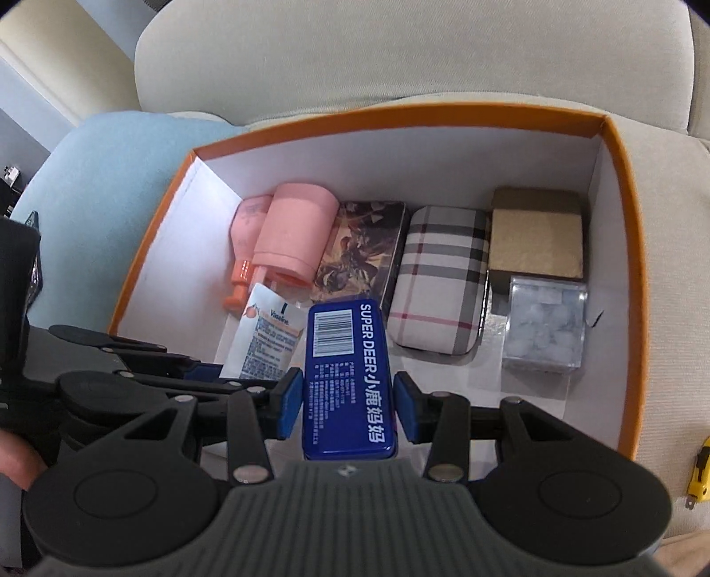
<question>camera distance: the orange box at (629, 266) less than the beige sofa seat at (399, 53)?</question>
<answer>yes</answer>
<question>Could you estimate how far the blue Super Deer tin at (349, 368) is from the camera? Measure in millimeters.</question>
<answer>about 138 millimetres</answer>
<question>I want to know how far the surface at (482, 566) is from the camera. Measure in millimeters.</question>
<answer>about 34 millimetres</answer>
